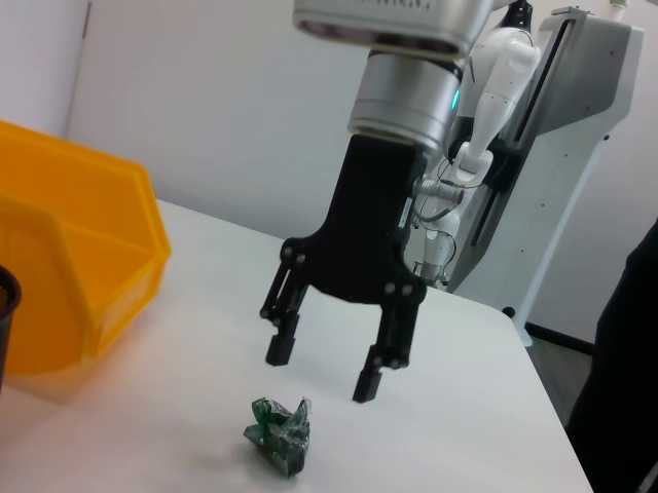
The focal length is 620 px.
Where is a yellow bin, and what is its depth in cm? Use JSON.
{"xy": [62, 267], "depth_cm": 35.6}
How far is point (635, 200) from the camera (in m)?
2.526
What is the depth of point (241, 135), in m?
0.802
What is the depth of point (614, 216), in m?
2.555
